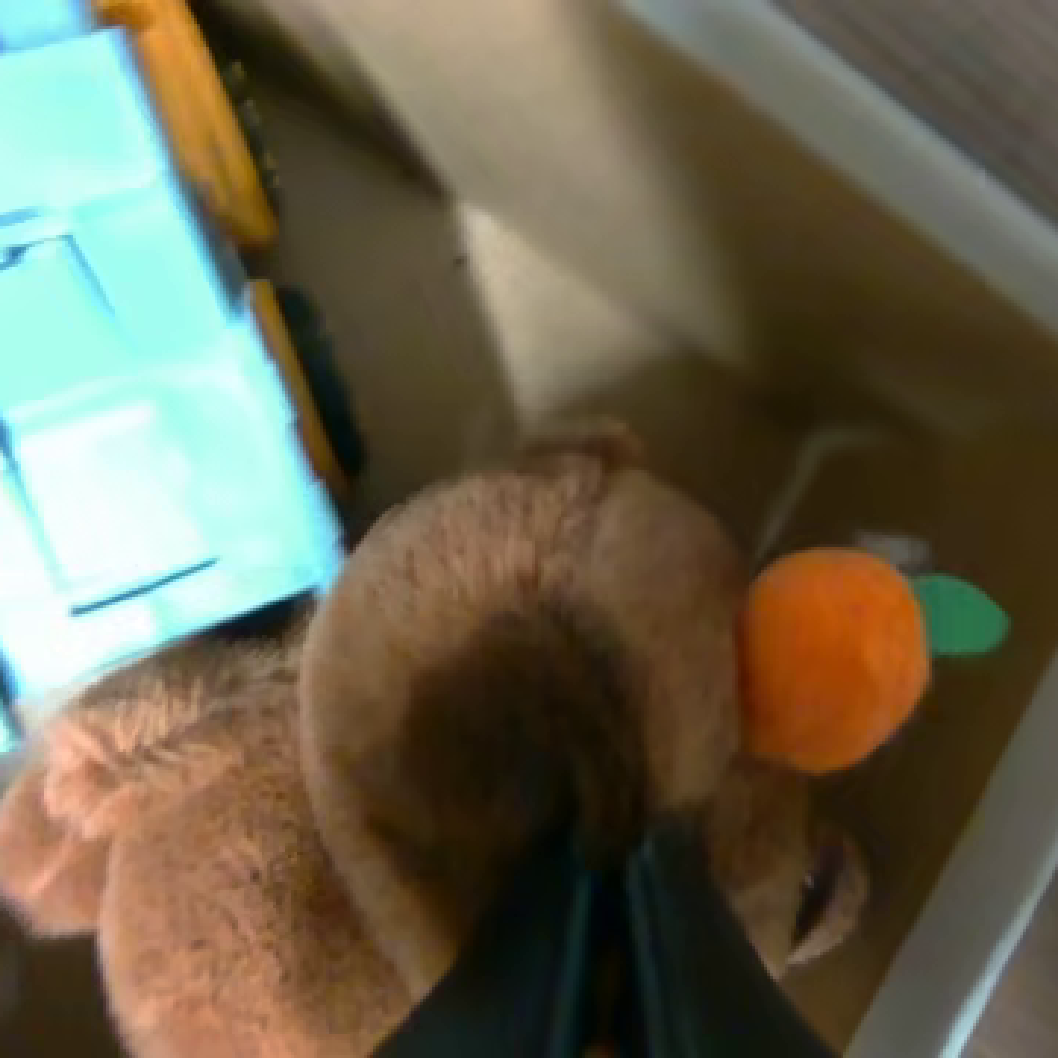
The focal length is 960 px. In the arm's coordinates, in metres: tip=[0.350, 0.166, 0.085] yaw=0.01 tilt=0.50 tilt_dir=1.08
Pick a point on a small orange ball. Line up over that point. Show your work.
Small orange ball: at (847, 709)
Spot straight below the gripper: (478, 704)
Error right in the image ≈ 0.021 m
Error up in the image ≈ 0.018 m
Image right, in the arm's axes = (cos(yaw), sin(yaw)) = (cos(0.01), sin(0.01)) = (1.000, 0.010)
Image up, in the arm's axes = (-sin(yaw), cos(yaw)) = (-0.010, 1.000)
Move = error right × image right + error up × image up = 0.021 × (1.000, 0.010) + 0.018 × (-0.010, 1.000) = (0.021, 0.018) m
Target = tip + move = (0.350, 0.166) + (0.021, 0.018) = (0.371, 0.184) m
Length of the move = √(0.021² + 0.018²) = 0.028 m
Lined up before moving (within 0.02 m)? 0.028 ≥ 0.02, so no
